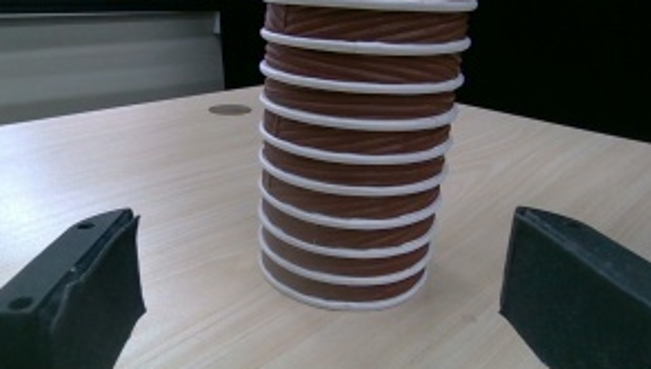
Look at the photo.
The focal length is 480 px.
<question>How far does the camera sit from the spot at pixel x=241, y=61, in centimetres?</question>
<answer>Its depth is about 150.3 cm.</answer>
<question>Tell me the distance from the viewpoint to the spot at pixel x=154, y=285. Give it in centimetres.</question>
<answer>I'd estimate 22.3 cm.</answer>
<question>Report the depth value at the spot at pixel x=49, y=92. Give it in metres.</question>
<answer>I'd say 1.448 m.</answer>
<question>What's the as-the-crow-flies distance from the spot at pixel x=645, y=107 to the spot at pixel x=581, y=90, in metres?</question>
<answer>The distance is about 0.092 m.</answer>
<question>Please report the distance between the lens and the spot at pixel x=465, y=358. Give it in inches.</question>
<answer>Estimated at 7.7 in.</answer>
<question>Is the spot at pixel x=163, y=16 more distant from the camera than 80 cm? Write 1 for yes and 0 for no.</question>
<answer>1</answer>
